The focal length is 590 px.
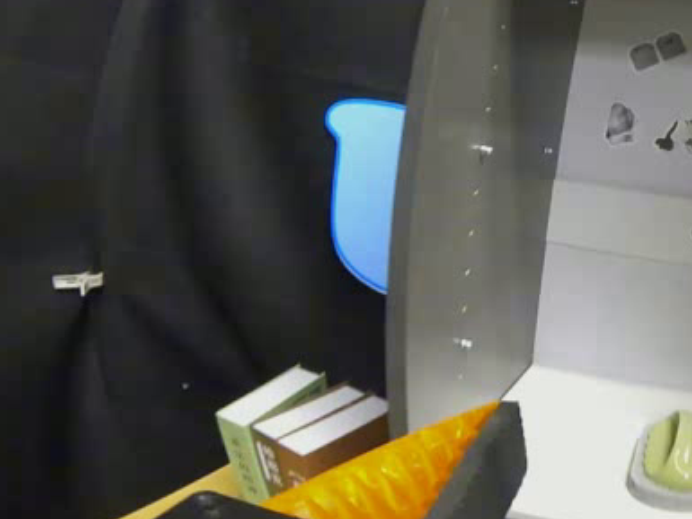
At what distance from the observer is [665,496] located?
12.78 inches

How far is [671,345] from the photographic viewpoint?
1.692 feet

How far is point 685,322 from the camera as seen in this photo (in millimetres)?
501

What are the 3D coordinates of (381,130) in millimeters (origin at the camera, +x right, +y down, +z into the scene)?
(39, -171, 687)

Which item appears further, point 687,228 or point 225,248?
point 225,248

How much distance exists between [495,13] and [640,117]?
238mm

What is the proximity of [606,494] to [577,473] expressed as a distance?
34 millimetres

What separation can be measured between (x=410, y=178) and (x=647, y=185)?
1.006 ft

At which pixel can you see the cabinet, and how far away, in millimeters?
(475, 83), 348 millimeters

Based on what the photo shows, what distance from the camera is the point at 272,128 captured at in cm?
80.1

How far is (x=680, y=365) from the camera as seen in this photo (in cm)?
51.5

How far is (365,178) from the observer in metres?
0.71

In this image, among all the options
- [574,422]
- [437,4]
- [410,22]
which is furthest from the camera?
[410,22]

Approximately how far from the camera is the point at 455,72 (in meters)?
0.32

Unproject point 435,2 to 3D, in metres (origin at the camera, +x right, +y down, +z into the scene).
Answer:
(0.039, -0.158, 0.295)

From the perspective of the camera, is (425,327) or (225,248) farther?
(225,248)

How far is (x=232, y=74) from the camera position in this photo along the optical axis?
0.82 meters

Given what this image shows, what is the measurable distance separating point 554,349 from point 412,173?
1.200 feet
